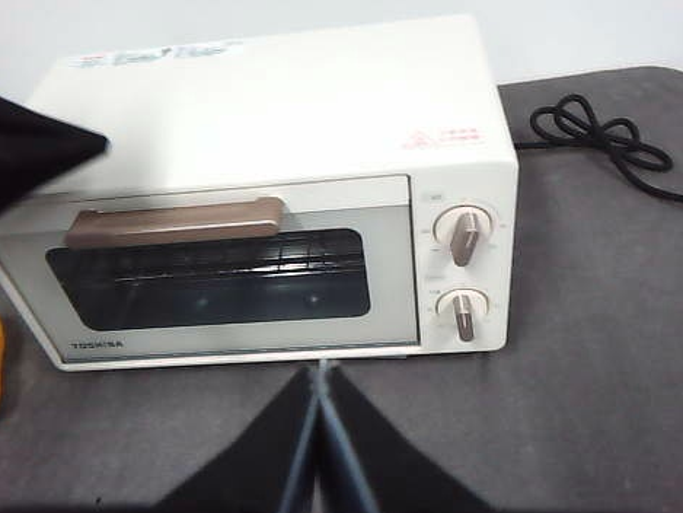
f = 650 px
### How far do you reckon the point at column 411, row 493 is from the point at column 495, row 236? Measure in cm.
approximately 35.3 cm

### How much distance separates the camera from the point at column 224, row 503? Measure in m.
approximately 0.079 m

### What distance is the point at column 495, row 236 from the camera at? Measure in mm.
approximately 421 mm

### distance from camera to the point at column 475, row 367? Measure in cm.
approximately 52.5 cm

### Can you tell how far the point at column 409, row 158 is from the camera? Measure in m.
approximately 0.394 m

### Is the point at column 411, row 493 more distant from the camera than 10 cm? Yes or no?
no

